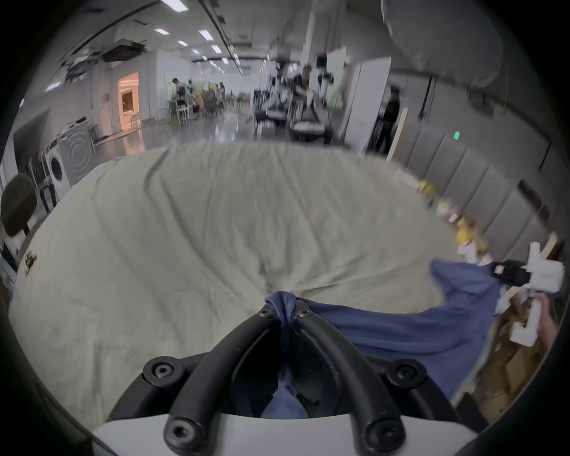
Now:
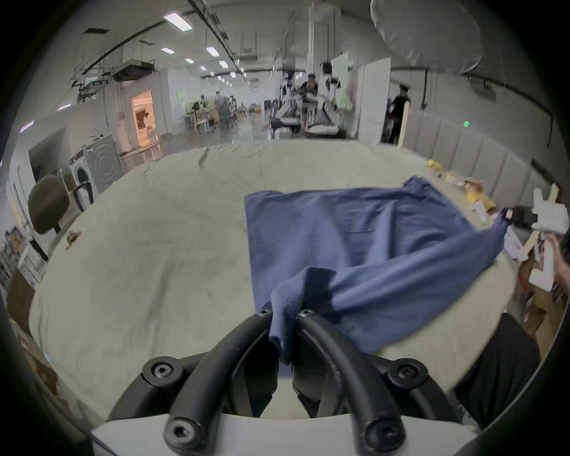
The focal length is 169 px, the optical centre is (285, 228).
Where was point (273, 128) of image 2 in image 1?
[257, 121]
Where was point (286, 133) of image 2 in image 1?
[270, 127]
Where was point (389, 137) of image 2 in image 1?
[376, 142]
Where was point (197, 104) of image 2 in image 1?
[183, 89]
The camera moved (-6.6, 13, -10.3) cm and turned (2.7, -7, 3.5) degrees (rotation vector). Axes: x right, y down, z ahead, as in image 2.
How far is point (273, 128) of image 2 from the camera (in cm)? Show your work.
Same point in image 1: (257, 121)
Lens distortion: too large to triangulate
Depth by eye ≈ 341.8 cm
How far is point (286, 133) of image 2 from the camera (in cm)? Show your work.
Same point in image 1: (270, 127)
Lens distortion: too large to triangulate
Depth by eye ≈ 304.6 cm
